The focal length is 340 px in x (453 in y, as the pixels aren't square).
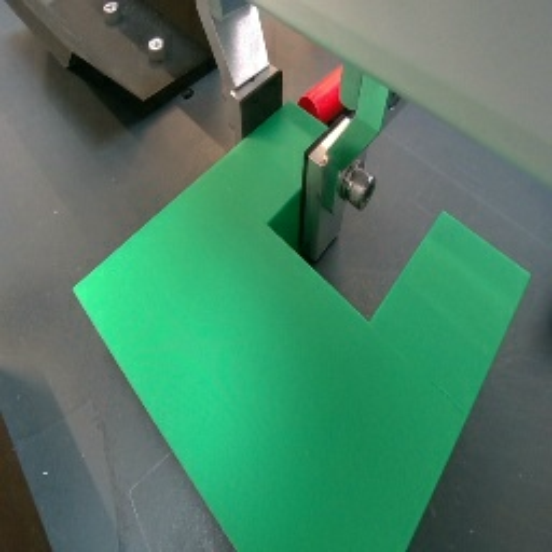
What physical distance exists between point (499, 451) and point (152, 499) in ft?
0.37

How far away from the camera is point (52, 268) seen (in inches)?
5.59

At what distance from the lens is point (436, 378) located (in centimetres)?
8.9

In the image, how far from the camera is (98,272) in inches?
4.15

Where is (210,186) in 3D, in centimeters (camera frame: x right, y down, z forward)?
(-2.2, -2.4, 12.2)

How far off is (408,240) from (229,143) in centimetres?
9.6

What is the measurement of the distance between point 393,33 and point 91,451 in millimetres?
122

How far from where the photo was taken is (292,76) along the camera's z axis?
0.20m

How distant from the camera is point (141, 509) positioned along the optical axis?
103 millimetres

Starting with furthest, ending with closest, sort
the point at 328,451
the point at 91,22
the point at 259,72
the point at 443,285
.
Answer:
the point at 91,22
the point at 259,72
the point at 443,285
the point at 328,451

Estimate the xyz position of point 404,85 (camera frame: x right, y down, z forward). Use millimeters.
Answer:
(26, -28, 64)

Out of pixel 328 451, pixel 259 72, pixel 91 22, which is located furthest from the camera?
pixel 91 22

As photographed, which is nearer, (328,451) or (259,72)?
(328,451)

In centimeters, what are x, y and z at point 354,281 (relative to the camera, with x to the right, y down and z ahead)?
(3.5, 0.2, 13.8)

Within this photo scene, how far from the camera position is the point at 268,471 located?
80 mm

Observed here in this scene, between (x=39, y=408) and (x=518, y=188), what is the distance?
0.22 meters

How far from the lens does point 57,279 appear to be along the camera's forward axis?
140mm

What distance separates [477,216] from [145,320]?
0.479 feet

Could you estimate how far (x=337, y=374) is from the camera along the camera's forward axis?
0.294ft

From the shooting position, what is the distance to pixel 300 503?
7.7cm

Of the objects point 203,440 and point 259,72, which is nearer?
point 203,440

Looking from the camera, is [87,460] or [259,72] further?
[259,72]
